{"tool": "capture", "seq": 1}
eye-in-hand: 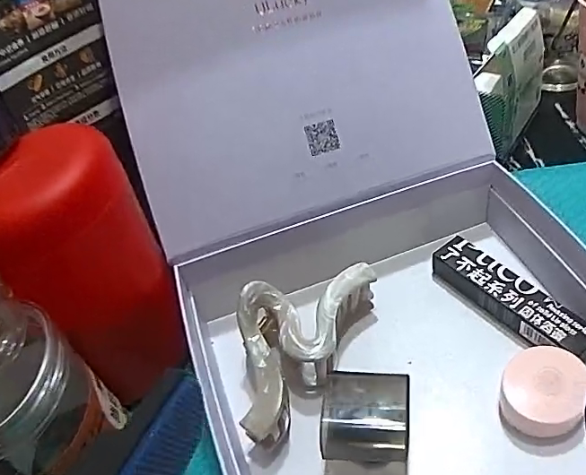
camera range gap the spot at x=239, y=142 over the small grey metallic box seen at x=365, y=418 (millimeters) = 71
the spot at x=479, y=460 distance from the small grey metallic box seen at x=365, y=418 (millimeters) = 67
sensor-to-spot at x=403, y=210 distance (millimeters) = 349
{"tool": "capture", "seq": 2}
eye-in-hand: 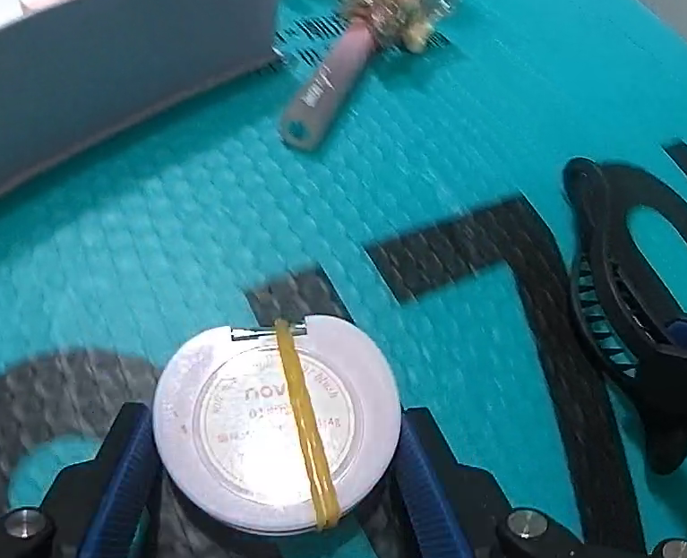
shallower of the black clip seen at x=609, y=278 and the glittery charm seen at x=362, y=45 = black clip
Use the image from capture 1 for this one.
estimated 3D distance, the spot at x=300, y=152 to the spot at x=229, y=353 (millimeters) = 130
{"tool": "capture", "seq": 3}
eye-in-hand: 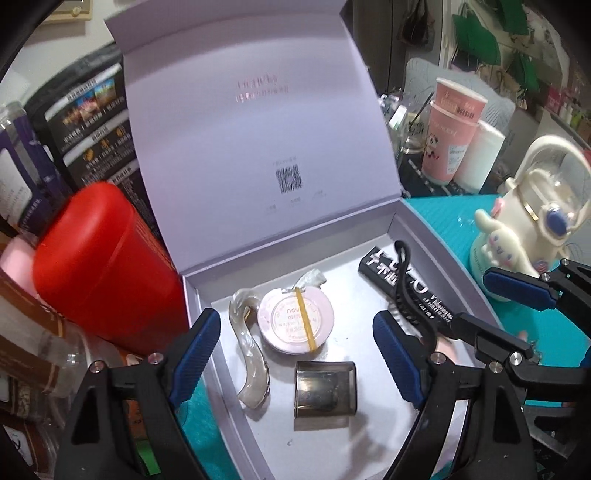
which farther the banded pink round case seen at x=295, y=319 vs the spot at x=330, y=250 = spot at x=330, y=250
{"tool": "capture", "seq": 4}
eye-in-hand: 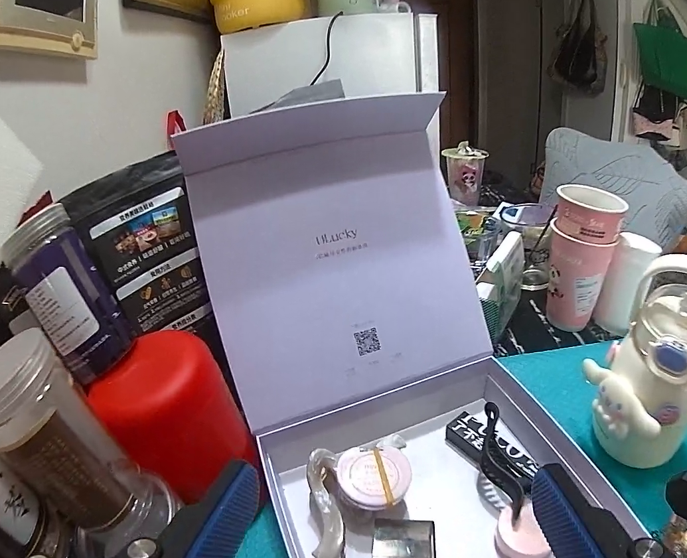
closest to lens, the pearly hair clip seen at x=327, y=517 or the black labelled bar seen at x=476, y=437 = pearly hair clip
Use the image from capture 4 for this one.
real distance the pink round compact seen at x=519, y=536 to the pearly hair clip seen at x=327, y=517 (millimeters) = 139
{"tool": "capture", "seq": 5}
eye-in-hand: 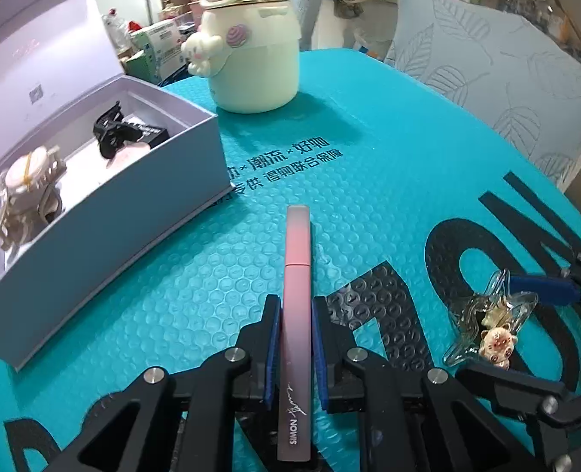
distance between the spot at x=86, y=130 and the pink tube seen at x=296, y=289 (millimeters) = 304
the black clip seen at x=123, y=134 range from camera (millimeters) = 173
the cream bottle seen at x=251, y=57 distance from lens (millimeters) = 184
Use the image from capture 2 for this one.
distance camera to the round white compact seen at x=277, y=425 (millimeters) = 110
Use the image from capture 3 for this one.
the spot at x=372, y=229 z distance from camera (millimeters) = 227
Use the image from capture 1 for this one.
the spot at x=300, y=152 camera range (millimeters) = 328
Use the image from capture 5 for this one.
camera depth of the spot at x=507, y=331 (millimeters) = 80
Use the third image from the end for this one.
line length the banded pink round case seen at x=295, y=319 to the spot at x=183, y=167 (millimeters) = 139
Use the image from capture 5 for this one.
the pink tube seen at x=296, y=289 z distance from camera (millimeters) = 120
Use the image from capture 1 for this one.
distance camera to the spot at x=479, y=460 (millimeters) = 256
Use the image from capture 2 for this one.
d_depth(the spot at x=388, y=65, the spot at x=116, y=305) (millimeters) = 83
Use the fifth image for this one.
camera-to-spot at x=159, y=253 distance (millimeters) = 147
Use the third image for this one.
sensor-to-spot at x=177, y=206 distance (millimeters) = 155
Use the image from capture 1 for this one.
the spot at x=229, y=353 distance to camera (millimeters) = 337
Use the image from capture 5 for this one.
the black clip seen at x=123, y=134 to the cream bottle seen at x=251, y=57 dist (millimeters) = 125
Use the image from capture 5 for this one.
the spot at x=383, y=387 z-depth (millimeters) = 61
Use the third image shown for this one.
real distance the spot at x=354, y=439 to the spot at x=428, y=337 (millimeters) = 104
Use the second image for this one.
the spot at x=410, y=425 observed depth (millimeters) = 112
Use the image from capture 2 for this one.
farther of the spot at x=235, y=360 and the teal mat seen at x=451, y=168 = teal mat seen at x=451, y=168
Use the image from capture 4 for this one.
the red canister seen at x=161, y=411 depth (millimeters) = 218
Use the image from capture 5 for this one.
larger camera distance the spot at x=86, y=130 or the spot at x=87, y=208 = spot at x=86, y=130
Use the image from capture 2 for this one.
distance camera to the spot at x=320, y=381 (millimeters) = 117
